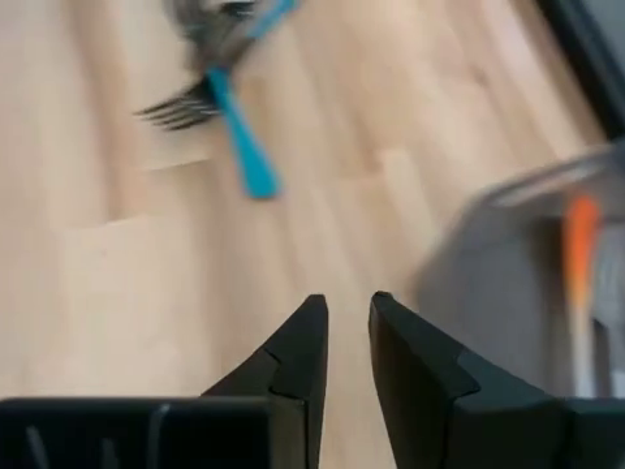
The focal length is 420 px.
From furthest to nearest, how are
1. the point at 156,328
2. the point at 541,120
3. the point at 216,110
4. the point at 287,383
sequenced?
the point at 541,120 > the point at 216,110 > the point at 156,328 > the point at 287,383

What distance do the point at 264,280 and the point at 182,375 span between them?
0.06 metres

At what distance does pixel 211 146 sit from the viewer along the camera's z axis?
0.25 m

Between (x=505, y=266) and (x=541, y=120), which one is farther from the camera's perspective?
(x=541, y=120)

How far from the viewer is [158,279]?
0.23 metres

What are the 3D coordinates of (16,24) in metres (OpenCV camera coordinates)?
(-0.188, -0.133, 0.266)

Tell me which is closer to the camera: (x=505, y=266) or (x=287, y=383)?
(x=287, y=383)

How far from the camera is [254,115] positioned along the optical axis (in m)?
0.26

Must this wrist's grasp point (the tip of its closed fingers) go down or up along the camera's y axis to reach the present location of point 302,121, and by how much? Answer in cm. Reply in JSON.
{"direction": "up", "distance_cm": 8.9}

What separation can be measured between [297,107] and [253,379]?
22.6 cm

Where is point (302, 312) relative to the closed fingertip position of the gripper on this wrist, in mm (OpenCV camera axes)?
(-13, -2, -17)

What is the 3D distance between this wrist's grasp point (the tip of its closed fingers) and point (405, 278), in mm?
135

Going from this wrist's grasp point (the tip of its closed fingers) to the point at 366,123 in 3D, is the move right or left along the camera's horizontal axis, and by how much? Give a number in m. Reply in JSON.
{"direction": "right", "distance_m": 0.023}

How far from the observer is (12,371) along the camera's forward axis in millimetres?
205

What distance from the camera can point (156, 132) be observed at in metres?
0.25

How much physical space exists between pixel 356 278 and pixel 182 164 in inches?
4.70

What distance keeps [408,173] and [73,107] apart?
20.5 cm

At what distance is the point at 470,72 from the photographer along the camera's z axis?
0.938ft

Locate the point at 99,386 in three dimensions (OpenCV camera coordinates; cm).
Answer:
(-10.5, 7.5, 20.6)

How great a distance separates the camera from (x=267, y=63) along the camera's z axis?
0.897 feet

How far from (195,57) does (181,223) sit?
11.2 centimetres

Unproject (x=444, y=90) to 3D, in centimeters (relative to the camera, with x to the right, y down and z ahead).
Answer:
(8.7, -9.5, 27.9)

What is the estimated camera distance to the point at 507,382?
63 millimetres

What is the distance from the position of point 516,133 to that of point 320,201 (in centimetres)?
13.8

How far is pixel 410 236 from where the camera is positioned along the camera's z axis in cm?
24.5

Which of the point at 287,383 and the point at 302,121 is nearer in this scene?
the point at 287,383

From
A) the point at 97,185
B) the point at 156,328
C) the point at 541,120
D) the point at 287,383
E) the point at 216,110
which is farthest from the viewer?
the point at 541,120
